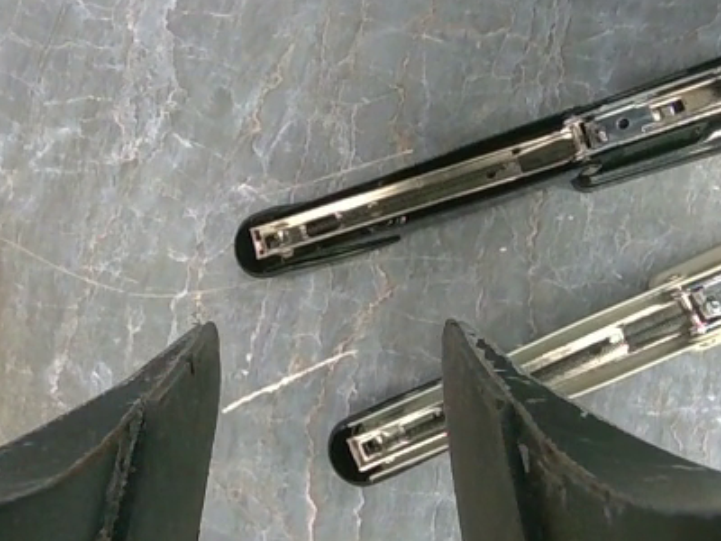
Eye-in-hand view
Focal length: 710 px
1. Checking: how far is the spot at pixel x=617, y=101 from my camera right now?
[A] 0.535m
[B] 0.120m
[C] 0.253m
[C]
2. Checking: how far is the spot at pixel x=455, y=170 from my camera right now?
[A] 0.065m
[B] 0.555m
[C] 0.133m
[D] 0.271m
[D]
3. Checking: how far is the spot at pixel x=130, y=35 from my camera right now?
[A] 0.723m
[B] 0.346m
[B]
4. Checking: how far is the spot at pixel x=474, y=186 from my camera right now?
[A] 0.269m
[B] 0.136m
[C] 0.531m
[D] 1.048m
[A]
